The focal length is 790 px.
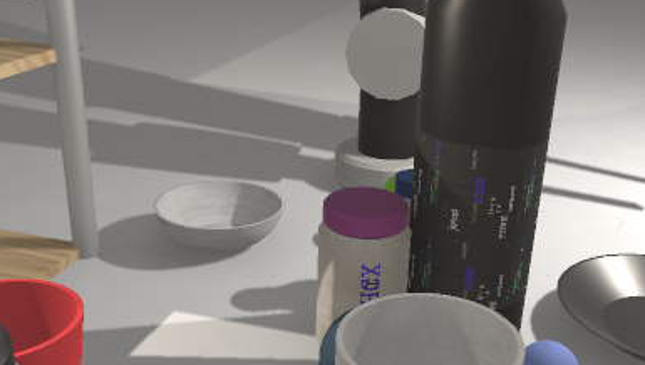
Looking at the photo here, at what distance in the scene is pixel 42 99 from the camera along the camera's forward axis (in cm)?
109.3

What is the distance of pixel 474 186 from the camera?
48.4 cm

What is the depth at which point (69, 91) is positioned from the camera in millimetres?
616

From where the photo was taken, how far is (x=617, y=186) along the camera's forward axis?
86.1 cm

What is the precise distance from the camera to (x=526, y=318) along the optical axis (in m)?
0.58

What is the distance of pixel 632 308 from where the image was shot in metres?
0.59

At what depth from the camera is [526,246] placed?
514mm
